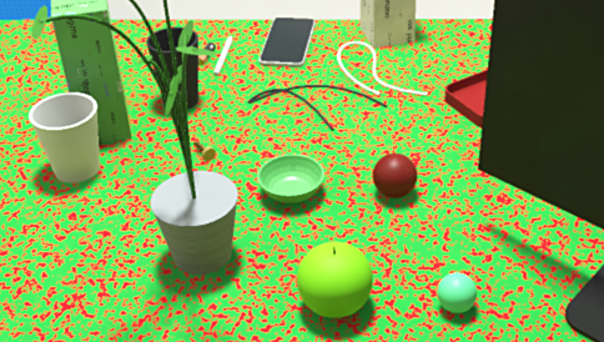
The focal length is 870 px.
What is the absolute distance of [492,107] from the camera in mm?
958

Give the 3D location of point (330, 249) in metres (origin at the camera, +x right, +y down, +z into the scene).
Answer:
(0.030, 0.082, 0.929)

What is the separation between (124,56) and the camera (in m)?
1.411

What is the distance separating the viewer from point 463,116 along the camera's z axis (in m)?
1.241

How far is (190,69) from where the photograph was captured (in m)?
1.241

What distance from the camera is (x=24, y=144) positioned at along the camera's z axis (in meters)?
1.232

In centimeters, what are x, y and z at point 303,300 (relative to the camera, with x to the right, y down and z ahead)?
(0.2, 13.7, 93.4)

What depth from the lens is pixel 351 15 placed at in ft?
9.361

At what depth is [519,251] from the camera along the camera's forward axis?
1019 millimetres

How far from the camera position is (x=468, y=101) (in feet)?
4.152

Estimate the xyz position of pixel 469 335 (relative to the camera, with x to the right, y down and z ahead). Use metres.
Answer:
(0.178, 0.174, 0.924)

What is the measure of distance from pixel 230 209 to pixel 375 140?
30.8 cm

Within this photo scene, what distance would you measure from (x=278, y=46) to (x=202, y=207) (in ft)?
1.627

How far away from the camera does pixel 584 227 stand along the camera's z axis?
41.19 inches
